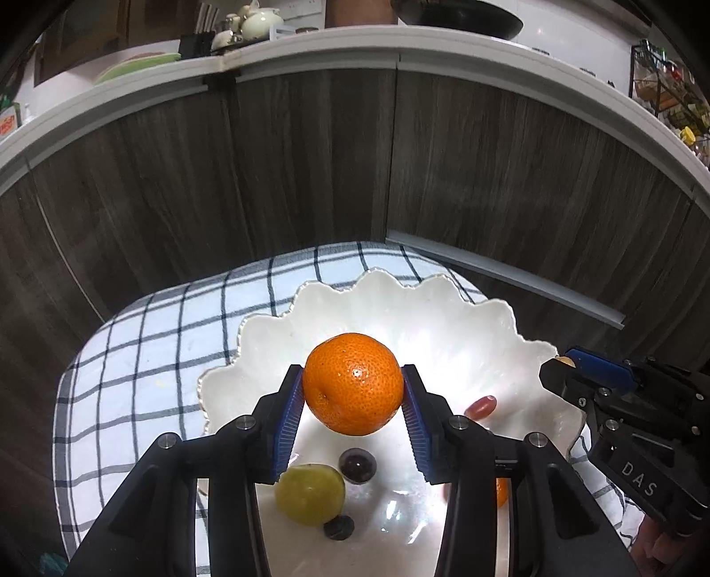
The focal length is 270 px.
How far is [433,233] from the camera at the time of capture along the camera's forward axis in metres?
0.481

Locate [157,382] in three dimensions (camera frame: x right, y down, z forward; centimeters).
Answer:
(-20.6, 8.6, 22.7)

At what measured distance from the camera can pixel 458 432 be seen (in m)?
0.071

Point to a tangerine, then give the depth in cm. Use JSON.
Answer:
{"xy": [352, 384], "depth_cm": 9.5}

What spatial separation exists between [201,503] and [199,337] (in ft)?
0.589

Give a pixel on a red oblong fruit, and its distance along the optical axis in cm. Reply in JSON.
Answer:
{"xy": [481, 406], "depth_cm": 20.0}

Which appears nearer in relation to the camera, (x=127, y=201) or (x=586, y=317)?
(x=127, y=201)

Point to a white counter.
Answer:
[399,45]

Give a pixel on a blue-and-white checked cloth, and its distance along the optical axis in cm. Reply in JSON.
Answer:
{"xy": [155, 355], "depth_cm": 25.0}

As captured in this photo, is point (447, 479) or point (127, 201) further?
point (127, 201)

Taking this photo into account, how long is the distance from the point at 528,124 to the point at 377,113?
0.242m

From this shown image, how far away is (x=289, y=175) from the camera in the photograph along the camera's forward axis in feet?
1.707

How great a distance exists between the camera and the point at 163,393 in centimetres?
22.0

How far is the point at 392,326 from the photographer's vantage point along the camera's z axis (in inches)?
9.98

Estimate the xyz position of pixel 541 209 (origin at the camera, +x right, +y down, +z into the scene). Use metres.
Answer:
(0.314, -0.152, 0.352)

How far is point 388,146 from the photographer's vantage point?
40.2 centimetres

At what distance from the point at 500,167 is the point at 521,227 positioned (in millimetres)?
112

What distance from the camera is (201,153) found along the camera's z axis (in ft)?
1.488

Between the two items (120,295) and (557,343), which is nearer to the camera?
(120,295)

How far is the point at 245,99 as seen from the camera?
0.421 m

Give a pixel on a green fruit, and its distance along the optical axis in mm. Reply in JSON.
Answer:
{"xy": [309, 494], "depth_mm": 134}

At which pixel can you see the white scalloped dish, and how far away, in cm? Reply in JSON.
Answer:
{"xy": [443, 310], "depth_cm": 24.2}

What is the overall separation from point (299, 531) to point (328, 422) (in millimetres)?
125
